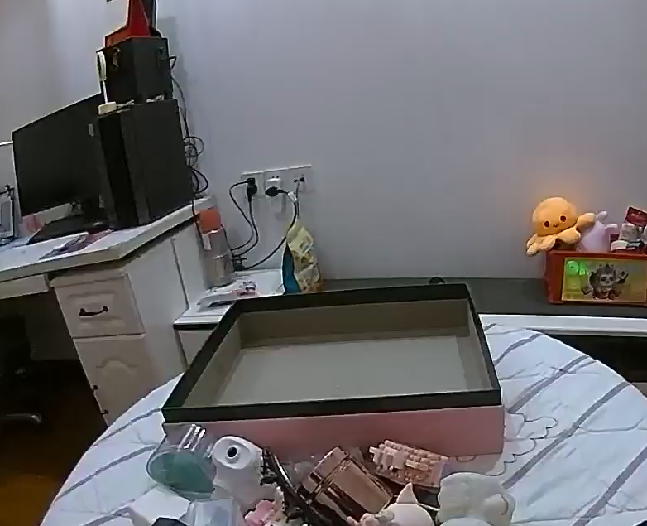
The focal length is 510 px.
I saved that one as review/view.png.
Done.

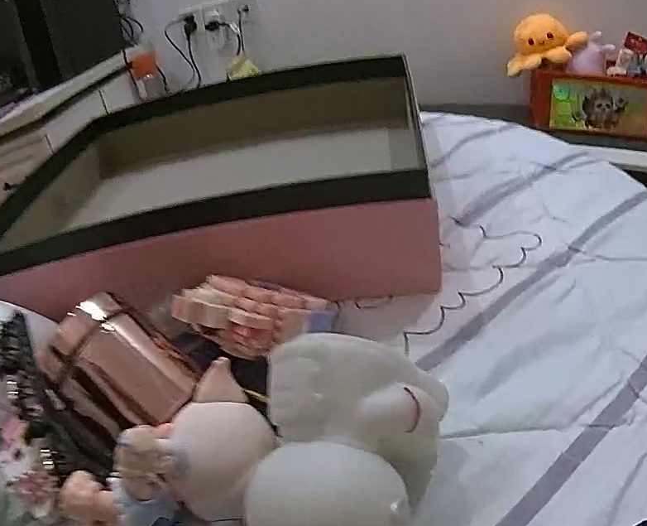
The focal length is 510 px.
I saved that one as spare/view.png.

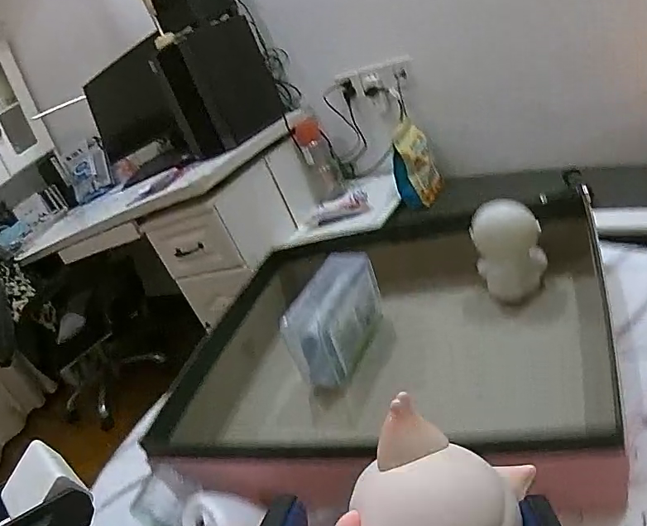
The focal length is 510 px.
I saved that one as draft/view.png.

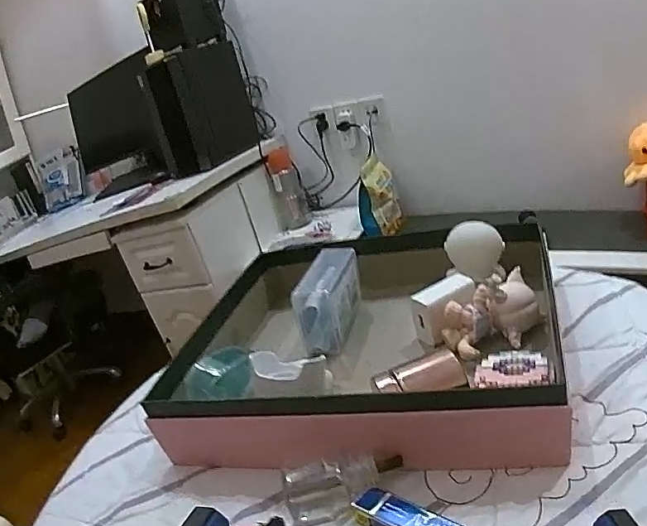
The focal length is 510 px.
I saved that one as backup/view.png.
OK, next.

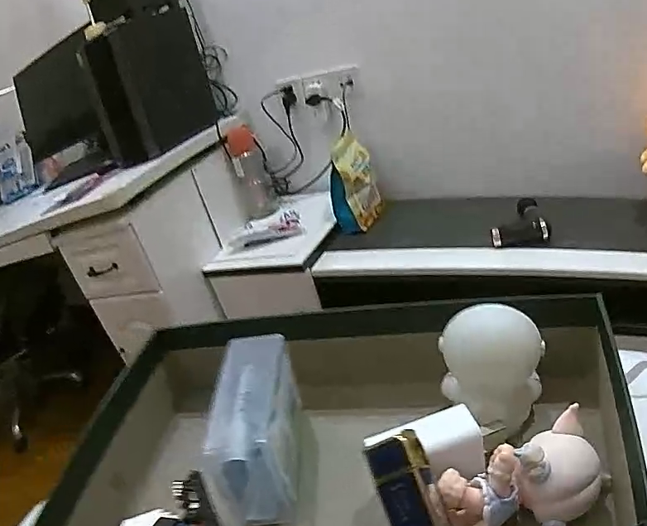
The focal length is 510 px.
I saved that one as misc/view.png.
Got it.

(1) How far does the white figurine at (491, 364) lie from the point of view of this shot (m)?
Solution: 0.22
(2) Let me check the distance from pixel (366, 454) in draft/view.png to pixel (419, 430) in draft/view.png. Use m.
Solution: 0.13
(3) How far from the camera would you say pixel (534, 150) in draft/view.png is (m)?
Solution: 1.29
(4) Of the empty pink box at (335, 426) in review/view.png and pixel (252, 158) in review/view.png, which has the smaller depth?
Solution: empty pink box at (335, 426) in review/view.png
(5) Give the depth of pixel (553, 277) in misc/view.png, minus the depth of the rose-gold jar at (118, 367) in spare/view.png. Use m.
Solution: 0.73
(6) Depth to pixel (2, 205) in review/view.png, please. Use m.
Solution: 2.00
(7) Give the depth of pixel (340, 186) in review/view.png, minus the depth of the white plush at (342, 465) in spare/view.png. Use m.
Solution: 1.48
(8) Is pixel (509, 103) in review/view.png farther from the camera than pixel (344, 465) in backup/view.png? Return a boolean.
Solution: True
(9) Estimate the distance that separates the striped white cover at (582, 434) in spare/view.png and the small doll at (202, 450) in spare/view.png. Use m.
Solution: 0.12
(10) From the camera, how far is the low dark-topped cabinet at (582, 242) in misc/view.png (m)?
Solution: 0.94
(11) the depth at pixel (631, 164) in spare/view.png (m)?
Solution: 0.94
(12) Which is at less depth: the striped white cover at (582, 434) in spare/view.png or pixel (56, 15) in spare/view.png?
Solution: striped white cover at (582, 434) in spare/view.png
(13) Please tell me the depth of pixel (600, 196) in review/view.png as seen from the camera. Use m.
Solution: 1.37
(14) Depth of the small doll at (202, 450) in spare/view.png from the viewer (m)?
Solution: 0.14
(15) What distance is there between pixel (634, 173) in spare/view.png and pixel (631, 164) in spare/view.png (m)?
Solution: 0.03
